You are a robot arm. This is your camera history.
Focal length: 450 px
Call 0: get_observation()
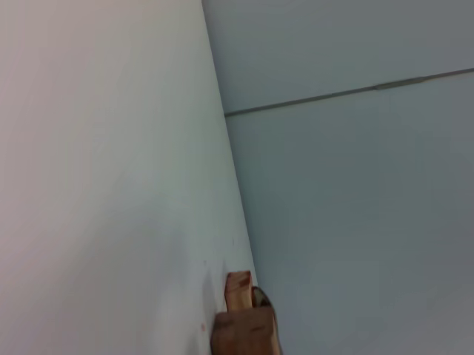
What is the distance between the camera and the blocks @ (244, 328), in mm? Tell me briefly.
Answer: I'd estimate 220 mm.
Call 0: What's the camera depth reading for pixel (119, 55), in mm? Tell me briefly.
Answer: The depth is 149 mm.
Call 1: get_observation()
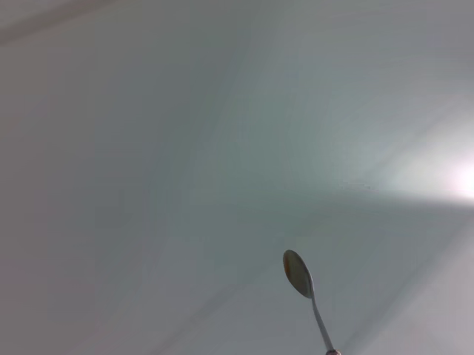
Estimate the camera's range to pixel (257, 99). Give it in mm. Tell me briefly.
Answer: It's roughly 489 mm from the lens.
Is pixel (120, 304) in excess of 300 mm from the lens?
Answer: Yep
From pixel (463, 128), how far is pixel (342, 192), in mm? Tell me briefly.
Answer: Around 240 mm.
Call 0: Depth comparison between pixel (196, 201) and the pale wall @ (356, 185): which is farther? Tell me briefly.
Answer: The pale wall @ (356, 185) is the farther one.
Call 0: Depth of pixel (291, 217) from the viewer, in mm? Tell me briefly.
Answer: Looks like 537 mm.
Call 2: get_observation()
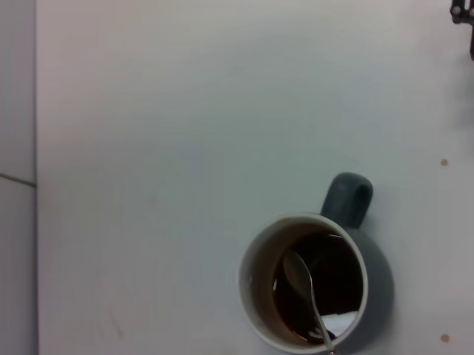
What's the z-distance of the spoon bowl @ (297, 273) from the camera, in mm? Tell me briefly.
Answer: Roughly 321 mm from the viewpoint.
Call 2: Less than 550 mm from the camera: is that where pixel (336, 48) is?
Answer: Yep
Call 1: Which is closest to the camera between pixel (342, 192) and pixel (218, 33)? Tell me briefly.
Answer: It looks like pixel (218, 33) is nearer.
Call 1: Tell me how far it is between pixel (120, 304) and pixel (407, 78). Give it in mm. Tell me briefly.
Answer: It's about 449 mm.
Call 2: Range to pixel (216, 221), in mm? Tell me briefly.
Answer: It's roughly 395 mm from the lens.
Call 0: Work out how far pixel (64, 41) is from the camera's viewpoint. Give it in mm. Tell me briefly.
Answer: The depth is 108 mm.
